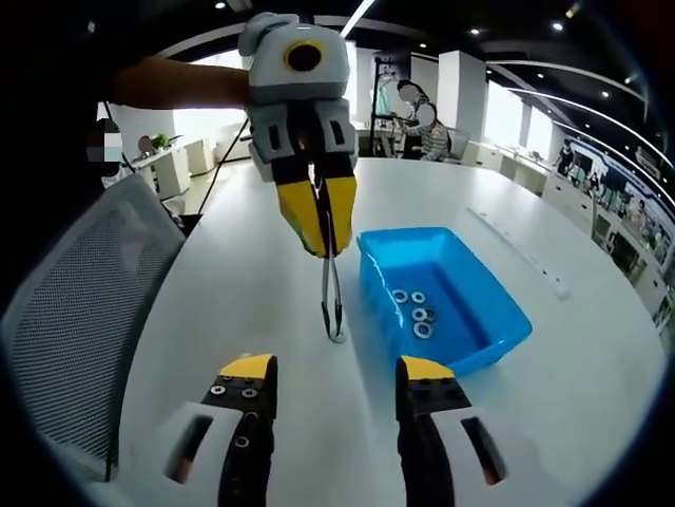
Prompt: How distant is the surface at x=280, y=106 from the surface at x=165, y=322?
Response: 24.6 cm

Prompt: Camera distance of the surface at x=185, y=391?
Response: 13.3 cm

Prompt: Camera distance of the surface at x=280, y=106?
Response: 14.0 cm

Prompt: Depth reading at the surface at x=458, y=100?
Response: 282.6 cm

